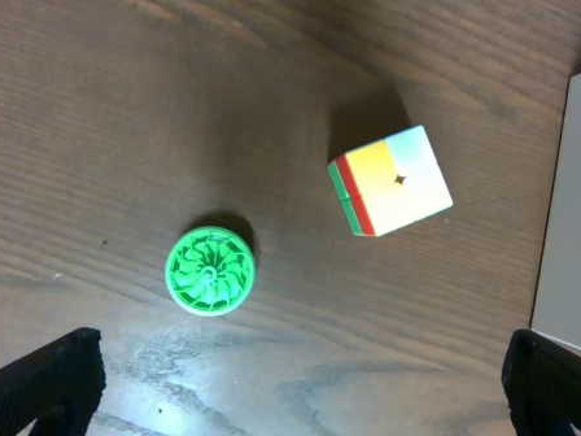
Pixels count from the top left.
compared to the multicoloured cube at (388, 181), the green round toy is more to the left in this shot.
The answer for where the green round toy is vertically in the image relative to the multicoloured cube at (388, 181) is down.
